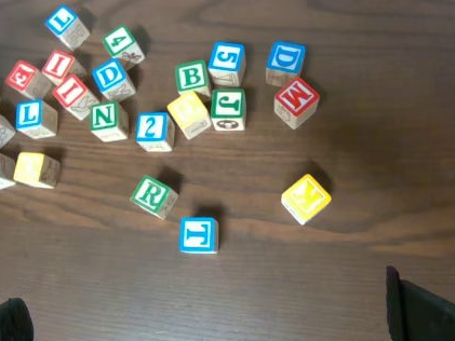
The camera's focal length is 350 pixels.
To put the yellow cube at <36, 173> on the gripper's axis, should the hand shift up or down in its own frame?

down

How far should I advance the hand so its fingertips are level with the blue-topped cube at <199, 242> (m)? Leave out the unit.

0.189

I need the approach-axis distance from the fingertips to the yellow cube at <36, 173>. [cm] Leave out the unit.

25.6

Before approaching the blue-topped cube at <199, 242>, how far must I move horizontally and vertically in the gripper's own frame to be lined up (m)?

0.002 to the left, then 0.095 down

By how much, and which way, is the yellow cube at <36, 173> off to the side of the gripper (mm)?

167 to the left

